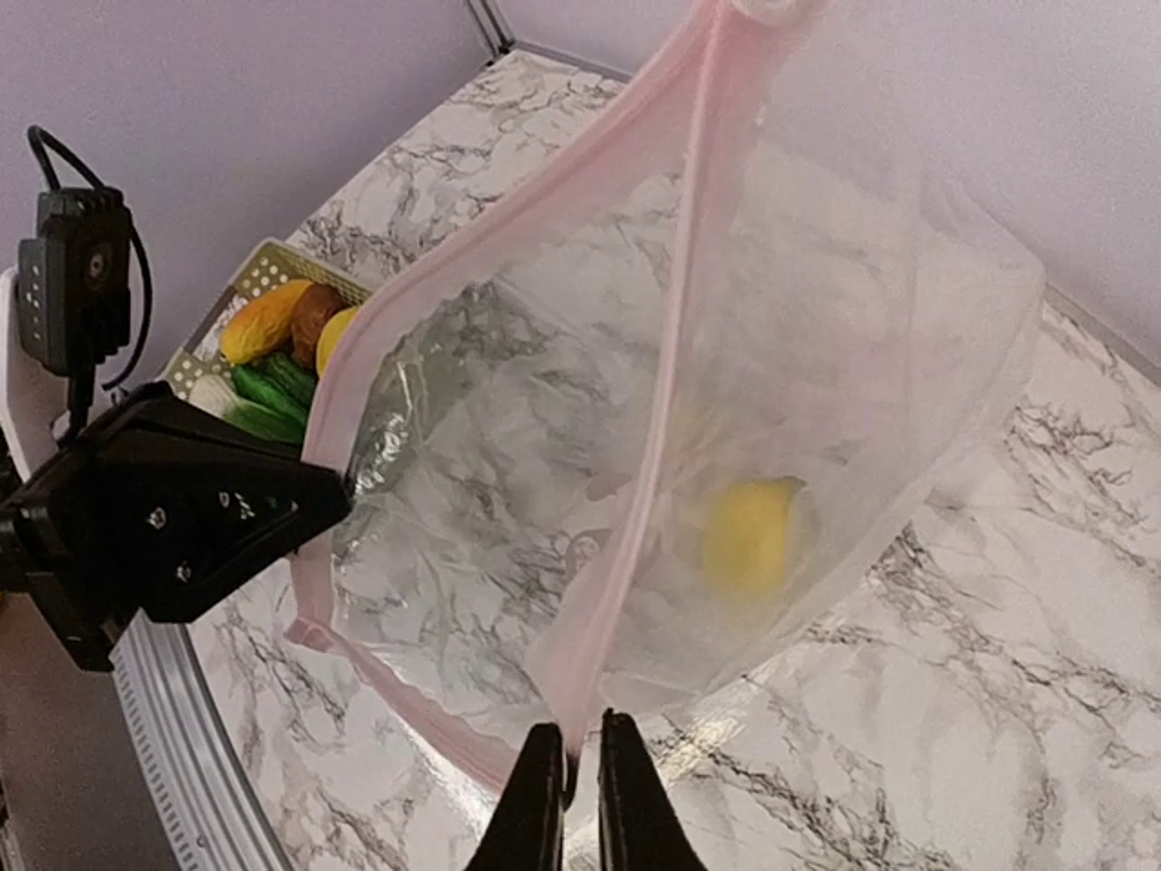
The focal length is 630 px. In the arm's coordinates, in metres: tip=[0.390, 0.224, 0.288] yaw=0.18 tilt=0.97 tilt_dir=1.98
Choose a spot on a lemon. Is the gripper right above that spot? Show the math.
Lemon: pixel (748, 530)
Where the gripper would land: (722, 728)
Error right in the picture ≈ 0.026 m
Error up in the picture ≈ 0.105 m
Picture right, in the arm's axes = (cos(yaw), sin(yaw)) = (cos(0.18), sin(0.18)) = (0.984, 0.179)
Picture up, in the arm's axes = (-sin(yaw), cos(yaw)) = (-0.179, 0.984)
Move = error right × picture right + error up × picture up = 0.026 × (0.984, 0.179) + 0.105 × (-0.179, 0.984) = (0.007, 0.108) m
Target = tip + move = (0.390, 0.224) + (0.007, 0.108) = (0.397, 0.332) m
Distance to move = √(0.007² + 0.108²) = 0.108 m
Lined up (within 0.02 m)? 0.108 ≥ 0.02, so no
